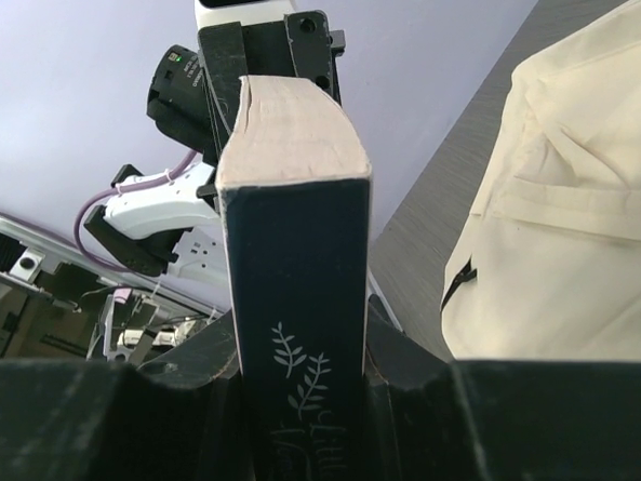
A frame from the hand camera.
Answer this for the image: point (306, 72) closer to the camera than point (585, 204)?
=> Yes.
I'd like to know the distance between point (306, 72) and point (106, 36).
=> Somewhere around 677 mm.
For point (106, 36) and point (308, 212), how much farther from the camera is the first?
=> by 642 mm
Which is closer: point (510, 278), point (55, 44)?
=> Point (510, 278), I think.
Camera distance of point (572, 146)?
=> It's 403 mm away.
Quick check: how far is point (510, 278) from point (572, 146)?
=> Looks like 139 mm.
Please give distance of point (585, 204) from point (55, 44).
=> About 819 mm apart.
